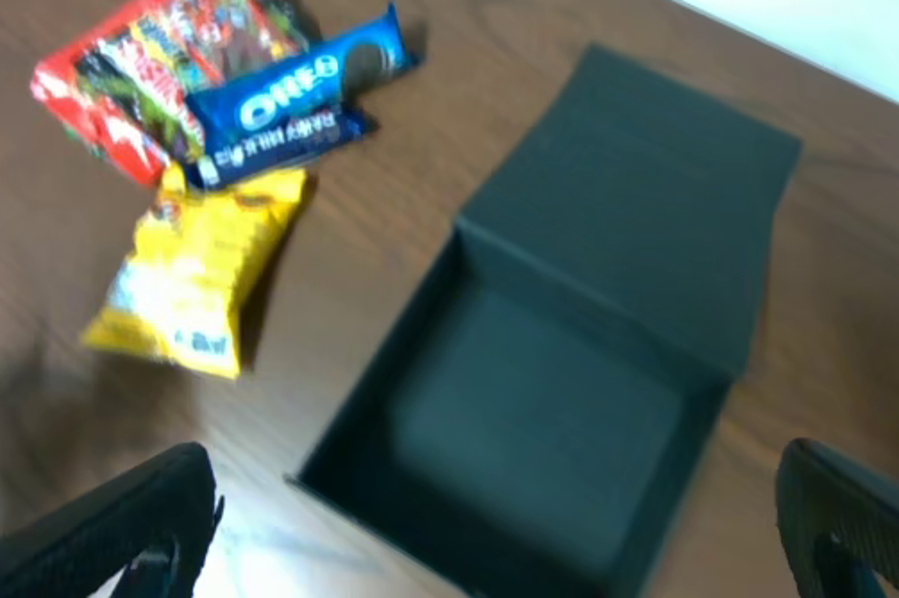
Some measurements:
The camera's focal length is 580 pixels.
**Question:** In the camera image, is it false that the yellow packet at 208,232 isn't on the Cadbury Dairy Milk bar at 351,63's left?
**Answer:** yes

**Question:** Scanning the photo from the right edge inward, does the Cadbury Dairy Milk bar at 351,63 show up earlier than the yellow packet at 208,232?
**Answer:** yes

